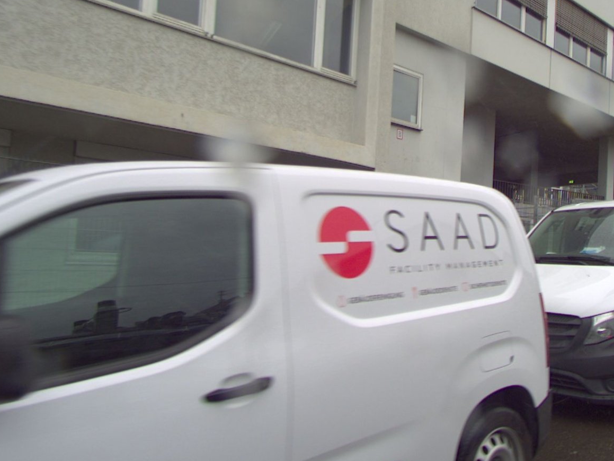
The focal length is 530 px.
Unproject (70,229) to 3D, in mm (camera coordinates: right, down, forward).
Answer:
(-659, -2, 1575)

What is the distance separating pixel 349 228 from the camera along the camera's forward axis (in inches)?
83.3

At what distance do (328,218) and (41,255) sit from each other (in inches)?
36.7

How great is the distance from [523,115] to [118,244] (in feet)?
72.2

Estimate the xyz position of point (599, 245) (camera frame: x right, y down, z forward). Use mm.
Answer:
(2989, 146, 5062)

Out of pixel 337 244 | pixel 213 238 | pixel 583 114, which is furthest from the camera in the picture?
pixel 583 114

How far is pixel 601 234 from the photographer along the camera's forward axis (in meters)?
5.74

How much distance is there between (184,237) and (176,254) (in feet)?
0.31

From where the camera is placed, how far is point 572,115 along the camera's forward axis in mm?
20121

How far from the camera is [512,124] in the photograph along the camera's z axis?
22.6 meters

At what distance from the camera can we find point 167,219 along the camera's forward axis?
173 centimetres

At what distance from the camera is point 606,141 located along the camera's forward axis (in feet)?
75.1

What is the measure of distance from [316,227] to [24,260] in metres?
0.98

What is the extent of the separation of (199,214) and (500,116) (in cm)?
2186

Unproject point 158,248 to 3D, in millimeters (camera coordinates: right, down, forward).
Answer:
(-451, 53, 1688)

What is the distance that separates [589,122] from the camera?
69.9 feet

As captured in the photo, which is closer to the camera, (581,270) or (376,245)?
(376,245)

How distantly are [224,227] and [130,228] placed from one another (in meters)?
0.30

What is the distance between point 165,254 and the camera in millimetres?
1722

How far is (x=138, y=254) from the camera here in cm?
164

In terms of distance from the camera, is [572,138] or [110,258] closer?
[110,258]

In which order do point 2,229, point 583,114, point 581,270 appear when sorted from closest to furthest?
point 2,229 < point 581,270 < point 583,114

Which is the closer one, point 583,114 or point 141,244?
point 141,244
